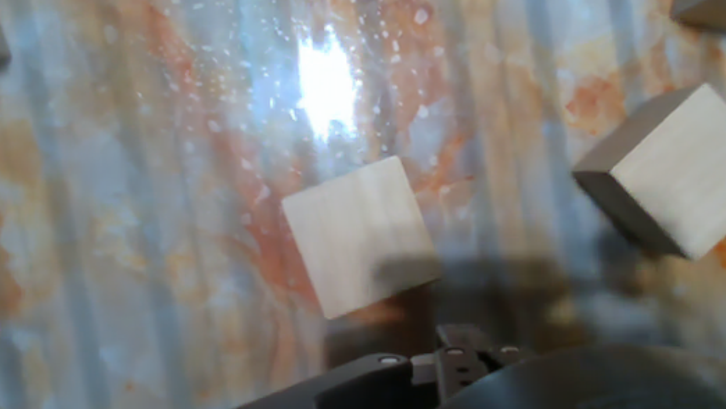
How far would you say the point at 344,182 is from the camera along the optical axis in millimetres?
286

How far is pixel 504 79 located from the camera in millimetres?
342

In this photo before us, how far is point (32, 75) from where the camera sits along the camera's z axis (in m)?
0.335

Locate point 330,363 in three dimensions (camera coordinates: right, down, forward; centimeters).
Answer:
(-1.8, 8.8, 34.9)

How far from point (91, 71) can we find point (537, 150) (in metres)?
0.245

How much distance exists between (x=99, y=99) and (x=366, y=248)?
0.170 meters

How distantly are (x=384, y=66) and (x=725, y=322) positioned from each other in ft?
0.769

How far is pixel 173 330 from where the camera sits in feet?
1.135

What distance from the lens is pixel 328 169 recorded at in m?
0.343

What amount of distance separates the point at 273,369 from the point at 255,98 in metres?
0.149

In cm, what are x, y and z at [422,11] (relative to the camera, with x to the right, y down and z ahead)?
(3.2, -10.4, 33.9)

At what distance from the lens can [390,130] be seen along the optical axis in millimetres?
342

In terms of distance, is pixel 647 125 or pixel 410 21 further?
pixel 410 21

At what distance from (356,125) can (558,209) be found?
0.392ft

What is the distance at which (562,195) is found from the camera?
1.134 feet

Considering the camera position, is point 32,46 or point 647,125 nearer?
point 647,125

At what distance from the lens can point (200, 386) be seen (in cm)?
34.8

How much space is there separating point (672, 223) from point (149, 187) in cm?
26.2

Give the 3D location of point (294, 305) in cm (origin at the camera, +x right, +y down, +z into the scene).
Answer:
(-3.8, 5.6, 34.6)

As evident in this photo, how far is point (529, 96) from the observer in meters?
0.343

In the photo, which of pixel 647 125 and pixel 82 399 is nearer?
pixel 647 125
